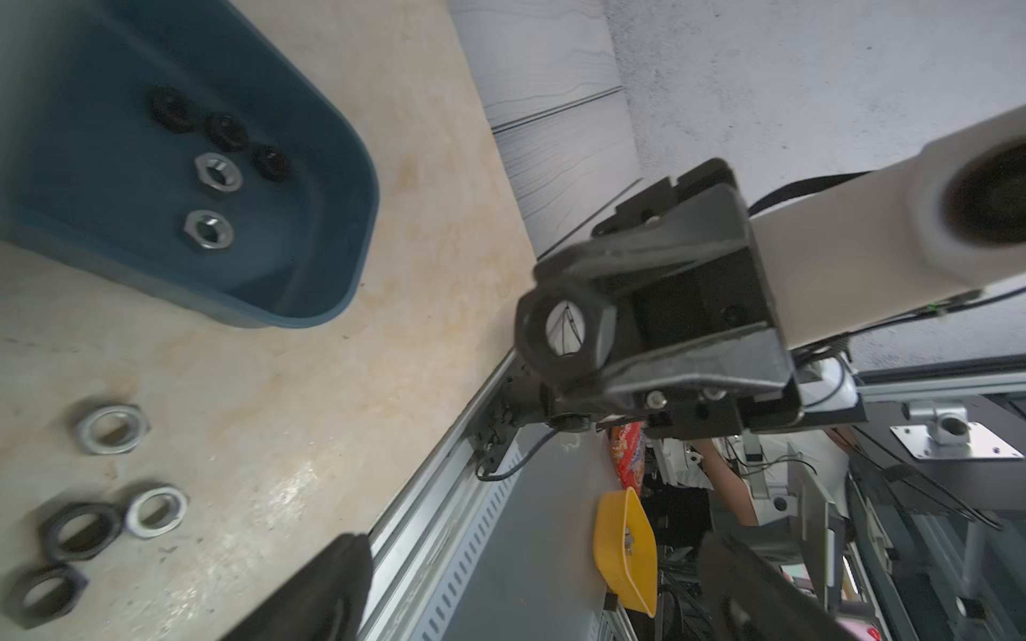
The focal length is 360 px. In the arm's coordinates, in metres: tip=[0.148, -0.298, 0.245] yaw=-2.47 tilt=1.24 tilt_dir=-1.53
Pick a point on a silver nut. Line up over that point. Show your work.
Silver nut: at (208, 228)
Going straight down, the gripper lands at: (179, 523)
Error right in the image ≈ -0.033 m, ignoring height (the point only appears right of the landing spot because of the viewpoint)
Error up in the image ≈ 0.164 m
Image right, in the arm's axes = (cos(yaw), sin(yaw)) = (cos(-2.47), sin(-2.47)) = (-0.783, -0.622)
Image up, in the arm's axes = (-sin(yaw), cos(yaw)) = (0.622, -0.783)
Move = error right × image right + error up × image up = -0.033 × (-0.783, -0.622) + 0.164 × (0.622, -0.783) = (0.128, -0.108) m
Goal = tip + move = (0.148, -0.298) + (0.128, -0.108) = (0.276, -0.406) m
Distance to move = √(0.128² + (-0.108)²) = 0.167 m
Lined up to begin with (within 0.02 m)? 0.167 ≥ 0.02, so no
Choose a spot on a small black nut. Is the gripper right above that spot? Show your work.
Small black nut: at (226, 130)
Going straight down, the gripper lands at: (179, 523)
Error right in the image ≈ -0.045 m, ignoring height (the point only appears right of the landing spot because of the viewpoint)
Error up in the image ≈ 0.229 m
Image right, in the arm's axes = (cos(yaw), sin(yaw)) = (cos(-2.47), sin(-2.47)) = (-0.783, -0.622)
Image up, in the arm's axes = (-sin(yaw), cos(yaw)) = (0.622, -0.783)
Move = error right × image right + error up × image up = -0.045 × (-0.783, -0.622) + 0.229 × (0.622, -0.783) = (0.178, -0.151) m
Goal = tip + move = (0.148, -0.298) + (0.178, -0.151) = (0.326, -0.449) m
Distance to move = √(0.178² + (-0.151)²) = 0.233 m
Lined up (within 0.02 m)? 0.233 ≥ 0.02, so no
